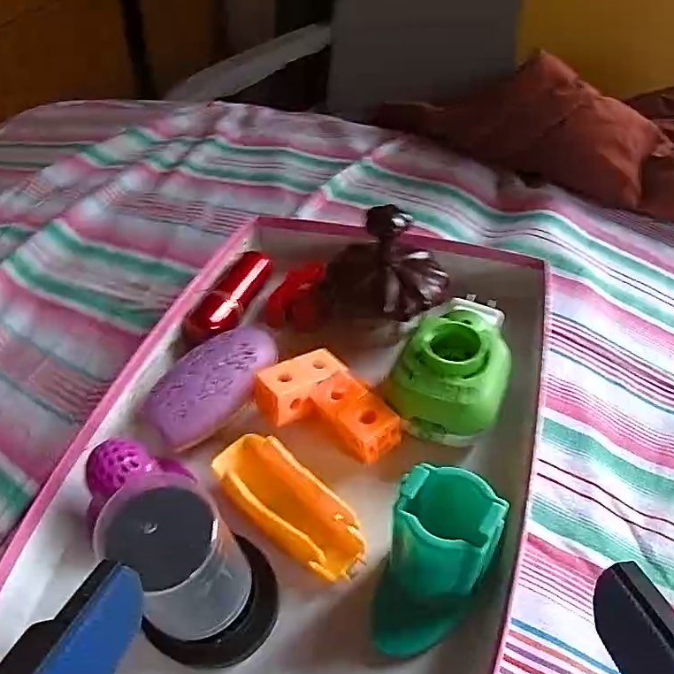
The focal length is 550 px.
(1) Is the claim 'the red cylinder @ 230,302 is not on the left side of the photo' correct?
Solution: no
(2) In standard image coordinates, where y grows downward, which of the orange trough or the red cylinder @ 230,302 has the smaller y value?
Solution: the red cylinder
